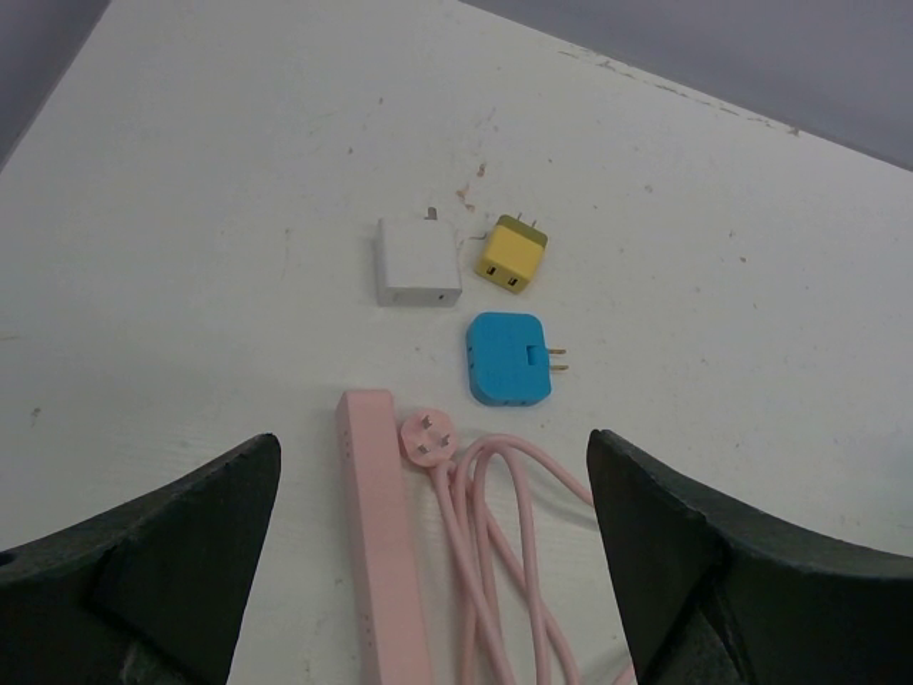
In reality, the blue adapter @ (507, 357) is fifty-eight millimetres wide.
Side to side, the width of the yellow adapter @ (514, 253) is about forty-two millimetres.
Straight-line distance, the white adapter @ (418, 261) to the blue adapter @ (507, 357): eighty-nine millimetres.
